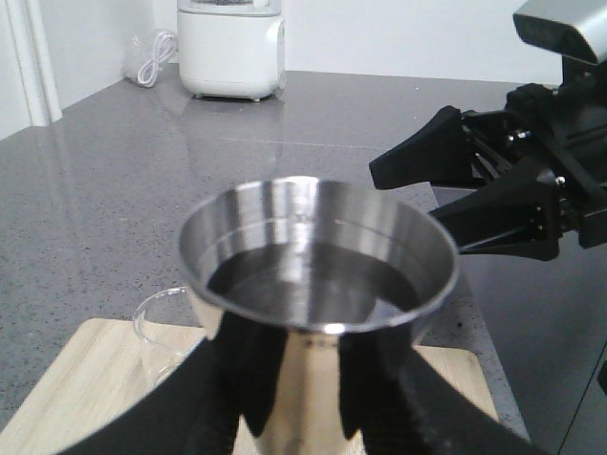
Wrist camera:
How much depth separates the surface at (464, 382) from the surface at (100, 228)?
Roughly 0.168 metres farther from the camera.
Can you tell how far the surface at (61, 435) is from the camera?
Maybe 0.254 metres.
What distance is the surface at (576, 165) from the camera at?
0.236 metres from the camera.
